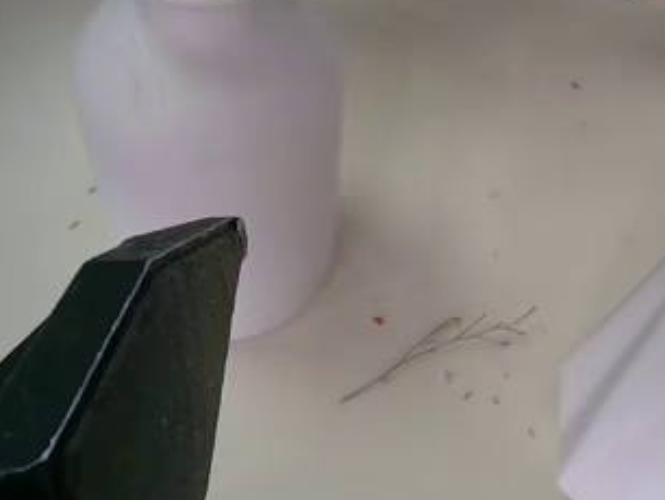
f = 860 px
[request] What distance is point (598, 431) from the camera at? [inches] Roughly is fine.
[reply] Approx. 10 in.
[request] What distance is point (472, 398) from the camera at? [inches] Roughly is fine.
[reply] Approx. 12 in.
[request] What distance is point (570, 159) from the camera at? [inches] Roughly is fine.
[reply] Approx. 14 in.
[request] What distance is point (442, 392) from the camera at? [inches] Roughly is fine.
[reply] Approx. 12 in.
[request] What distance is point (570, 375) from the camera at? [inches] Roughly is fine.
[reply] Approx. 11 in.
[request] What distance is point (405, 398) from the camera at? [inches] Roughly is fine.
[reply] Approx. 12 in.
